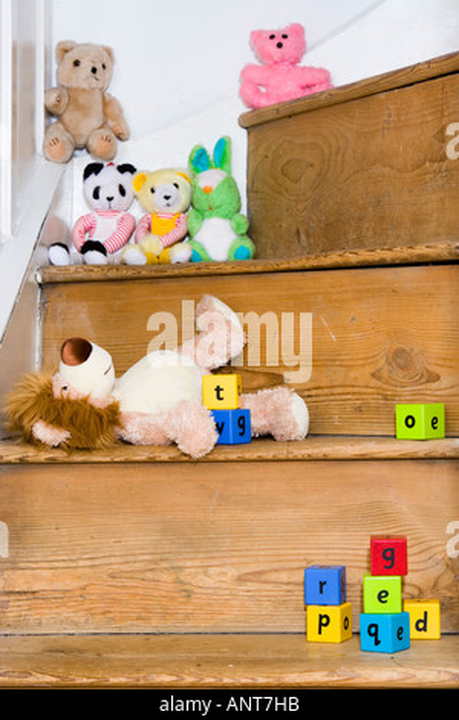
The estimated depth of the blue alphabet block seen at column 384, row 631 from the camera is 4.9 feet.
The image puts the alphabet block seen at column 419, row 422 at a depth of 5.2 feet.
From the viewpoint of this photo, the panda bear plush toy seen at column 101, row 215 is 6.6 feet away.
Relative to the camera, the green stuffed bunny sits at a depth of 6.5 feet.
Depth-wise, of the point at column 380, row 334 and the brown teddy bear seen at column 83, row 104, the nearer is the point at column 380, row 334.
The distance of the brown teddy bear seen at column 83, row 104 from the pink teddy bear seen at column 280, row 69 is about 0.9 feet.
